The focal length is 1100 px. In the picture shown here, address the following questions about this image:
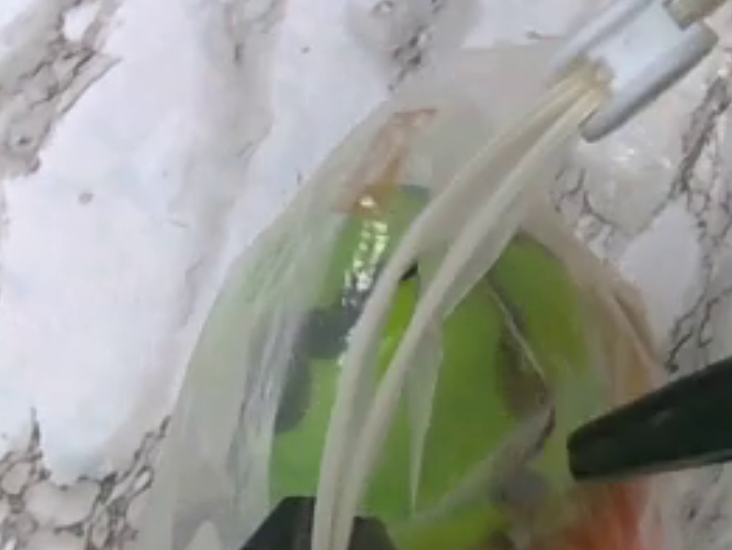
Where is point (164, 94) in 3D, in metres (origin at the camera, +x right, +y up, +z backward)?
(-0.066, 0.058, -0.369)

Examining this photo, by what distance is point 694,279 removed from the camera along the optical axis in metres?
0.337

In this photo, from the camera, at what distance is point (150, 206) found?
0.364 m

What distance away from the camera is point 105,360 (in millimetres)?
358

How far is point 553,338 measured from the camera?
20.6 cm

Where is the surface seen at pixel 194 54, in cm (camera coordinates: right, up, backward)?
(-5.6, 7.1, -37.0)

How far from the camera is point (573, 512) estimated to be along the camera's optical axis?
0.667 ft

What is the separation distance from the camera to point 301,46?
0.366m

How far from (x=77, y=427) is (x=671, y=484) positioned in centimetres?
18.9

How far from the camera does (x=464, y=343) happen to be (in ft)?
0.628

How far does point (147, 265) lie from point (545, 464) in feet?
0.641

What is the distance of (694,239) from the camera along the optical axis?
1.113 feet

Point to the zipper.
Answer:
[380, 324]

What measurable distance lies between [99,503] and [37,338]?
0.058 metres
